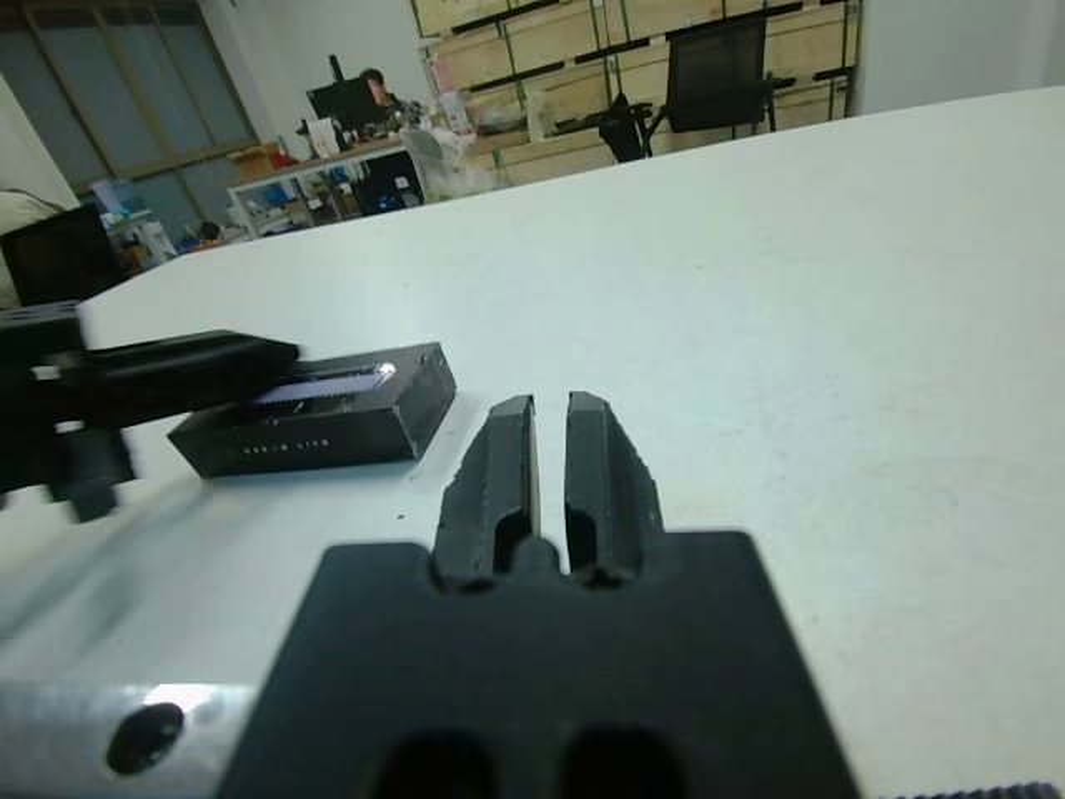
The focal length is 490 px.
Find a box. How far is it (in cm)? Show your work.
Position in the image: (317, 411)
Edges: (168, 436), (453, 397)
Size in pixels = sqrt((453 - 168)**2 + (436 - 397)**2) = 288 px
Actual size ~ 13.3 cm
Depth = focal length * actual size / size in pixels = 490 * 13.3 / 288 = 22.6 cm
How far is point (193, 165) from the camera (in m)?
4.155
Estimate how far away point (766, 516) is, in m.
0.151
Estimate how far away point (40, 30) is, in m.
3.111
